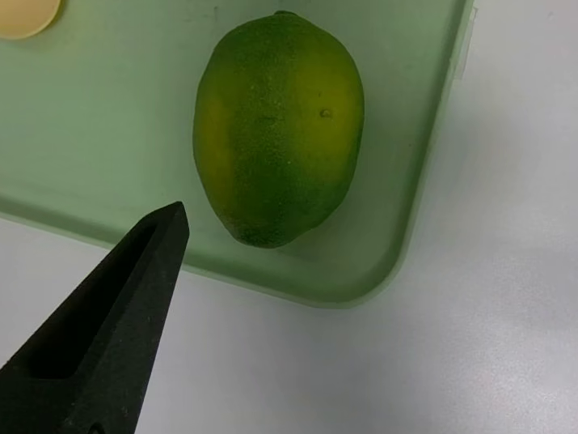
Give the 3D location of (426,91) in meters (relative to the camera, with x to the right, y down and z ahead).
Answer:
(0.059, -0.053, 0.221)

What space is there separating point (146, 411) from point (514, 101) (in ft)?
0.735

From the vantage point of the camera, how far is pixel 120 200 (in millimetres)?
257

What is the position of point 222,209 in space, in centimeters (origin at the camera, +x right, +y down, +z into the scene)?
(-2.3, -0.3, 18.9)

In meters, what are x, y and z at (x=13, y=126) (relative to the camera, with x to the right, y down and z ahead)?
(-0.132, -0.043, 0.268)

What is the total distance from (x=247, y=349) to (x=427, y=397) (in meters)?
0.086

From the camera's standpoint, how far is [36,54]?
26.3cm

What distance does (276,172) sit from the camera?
17.6 cm

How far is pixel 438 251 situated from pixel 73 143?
6.99 inches

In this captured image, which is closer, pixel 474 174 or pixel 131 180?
pixel 474 174

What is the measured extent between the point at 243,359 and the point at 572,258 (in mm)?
154

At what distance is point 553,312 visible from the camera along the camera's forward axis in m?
0.214

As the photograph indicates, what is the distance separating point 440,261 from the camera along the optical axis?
0.225m

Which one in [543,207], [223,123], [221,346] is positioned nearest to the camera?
[223,123]

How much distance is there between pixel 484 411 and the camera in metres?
0.223

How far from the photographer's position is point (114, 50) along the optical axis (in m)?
0.253

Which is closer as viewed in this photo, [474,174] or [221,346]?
[474,174]

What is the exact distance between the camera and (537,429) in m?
0.217

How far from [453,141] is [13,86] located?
0.209 metres

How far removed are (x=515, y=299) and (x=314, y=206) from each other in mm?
103

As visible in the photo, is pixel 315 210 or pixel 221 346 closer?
pixel 315 210

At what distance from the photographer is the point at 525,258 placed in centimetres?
21.6

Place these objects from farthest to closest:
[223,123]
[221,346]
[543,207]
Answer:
[221,346], [543,207], [223,123]
